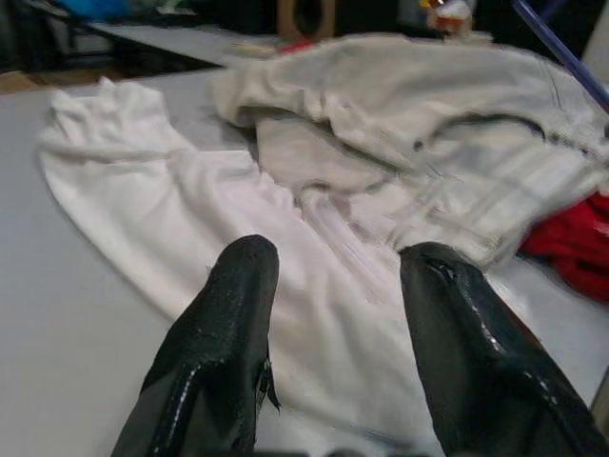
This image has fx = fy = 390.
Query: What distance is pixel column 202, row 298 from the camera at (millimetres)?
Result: I'd say 71 millimetres.
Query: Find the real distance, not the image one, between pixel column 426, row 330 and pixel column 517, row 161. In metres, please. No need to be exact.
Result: I'd say 0.29 metres.
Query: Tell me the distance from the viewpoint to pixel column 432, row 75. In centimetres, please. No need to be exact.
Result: I'd say 38 centimetres.
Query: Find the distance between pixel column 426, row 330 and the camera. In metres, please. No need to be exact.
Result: About 0.08 metres.
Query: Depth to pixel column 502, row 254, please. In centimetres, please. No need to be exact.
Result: It's about 26 centimetres away.
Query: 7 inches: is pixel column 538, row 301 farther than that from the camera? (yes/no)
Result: yes
